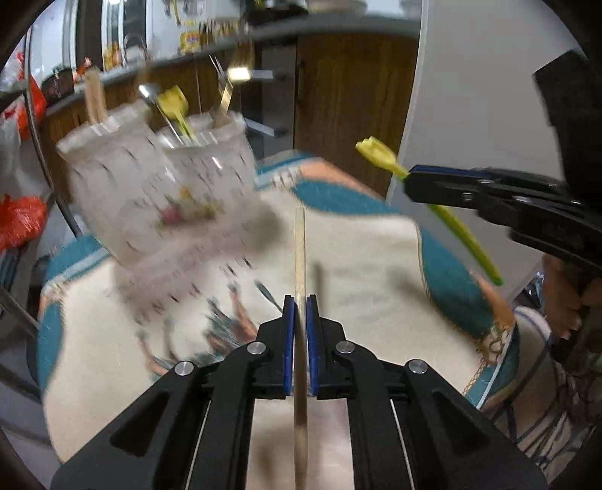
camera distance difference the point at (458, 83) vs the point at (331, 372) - 12.6 cm
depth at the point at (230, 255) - 19.8 cm
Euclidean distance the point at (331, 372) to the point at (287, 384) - 1.6 cm
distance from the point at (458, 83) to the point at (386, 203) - 21.5 cm
